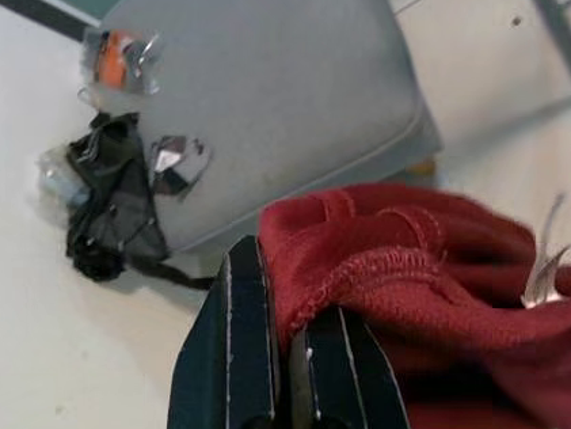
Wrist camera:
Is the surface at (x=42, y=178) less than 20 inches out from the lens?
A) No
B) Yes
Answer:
A
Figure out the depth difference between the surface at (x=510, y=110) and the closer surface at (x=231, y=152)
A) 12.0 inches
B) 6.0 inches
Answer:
B
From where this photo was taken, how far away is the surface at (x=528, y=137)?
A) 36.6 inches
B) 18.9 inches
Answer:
A
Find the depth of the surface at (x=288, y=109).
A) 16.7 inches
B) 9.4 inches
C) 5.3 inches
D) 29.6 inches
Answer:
D
